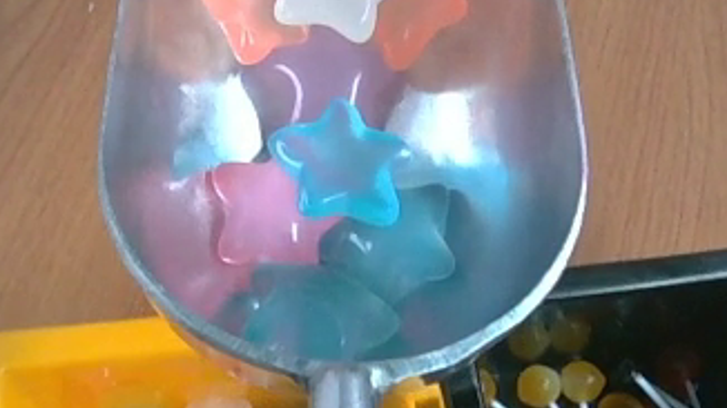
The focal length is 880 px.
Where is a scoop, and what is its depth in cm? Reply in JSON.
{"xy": [485, 110], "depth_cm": 12.3}
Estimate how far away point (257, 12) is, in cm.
13.3
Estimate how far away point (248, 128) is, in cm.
12.3
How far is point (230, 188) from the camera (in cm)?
11.6
